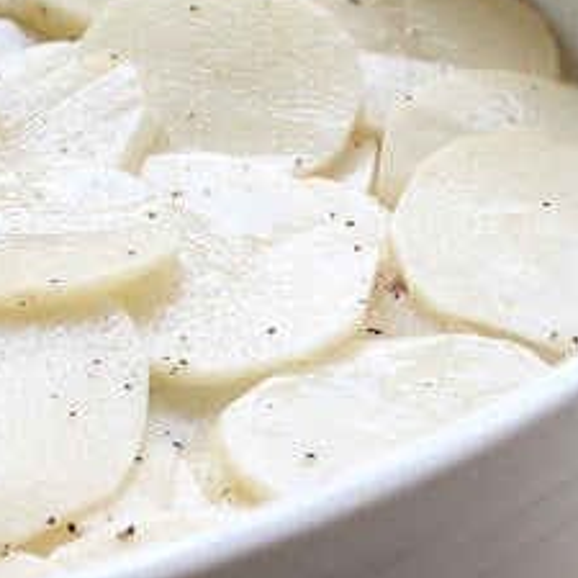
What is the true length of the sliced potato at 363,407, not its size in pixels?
6.0 centimetres
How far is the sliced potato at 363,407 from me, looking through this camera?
52.0 centimetres
